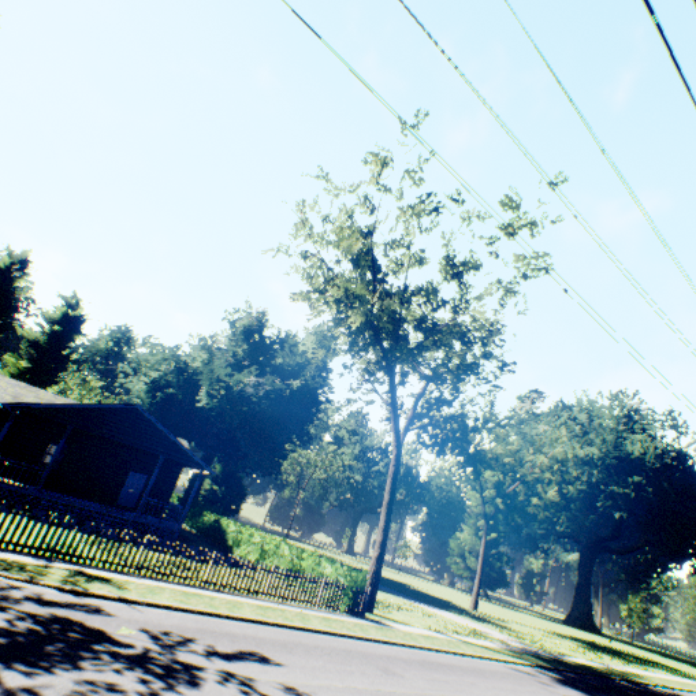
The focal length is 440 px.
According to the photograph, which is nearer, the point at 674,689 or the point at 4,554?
the point at 4,554

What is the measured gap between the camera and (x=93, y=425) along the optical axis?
24267 millimetres

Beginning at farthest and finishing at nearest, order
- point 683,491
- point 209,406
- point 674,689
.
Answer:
point 683,491, point 209,406, point 674,689

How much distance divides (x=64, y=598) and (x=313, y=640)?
6830 millimetres

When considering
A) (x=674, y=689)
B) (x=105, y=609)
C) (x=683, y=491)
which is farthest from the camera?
(x=683, y=491)

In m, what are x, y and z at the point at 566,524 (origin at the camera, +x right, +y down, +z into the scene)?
(33.67, 27.23, 64.41)

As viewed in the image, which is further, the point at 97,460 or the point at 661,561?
the point at 661,561

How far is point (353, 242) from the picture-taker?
23305 millimetres

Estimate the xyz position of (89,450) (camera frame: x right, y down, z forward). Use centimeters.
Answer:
(-1652, 667, 2814)

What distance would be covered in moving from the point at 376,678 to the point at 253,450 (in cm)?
3342

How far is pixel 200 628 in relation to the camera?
1070 cm

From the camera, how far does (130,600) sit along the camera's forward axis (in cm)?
1118

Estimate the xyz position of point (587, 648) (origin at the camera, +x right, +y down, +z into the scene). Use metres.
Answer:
(20.69, 26.03, 35.37)

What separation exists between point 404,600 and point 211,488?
28233 millimetres

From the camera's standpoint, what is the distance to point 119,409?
82.4 feet

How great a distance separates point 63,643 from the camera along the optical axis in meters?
7.58

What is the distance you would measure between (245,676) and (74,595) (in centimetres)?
514

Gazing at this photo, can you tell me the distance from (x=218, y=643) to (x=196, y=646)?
0.76 meters

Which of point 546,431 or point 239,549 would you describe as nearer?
point 239,549

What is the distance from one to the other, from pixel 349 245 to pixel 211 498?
37795 mm

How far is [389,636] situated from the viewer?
51.9 feet

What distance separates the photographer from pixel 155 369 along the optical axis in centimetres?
4403

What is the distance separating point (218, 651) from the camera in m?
9.35
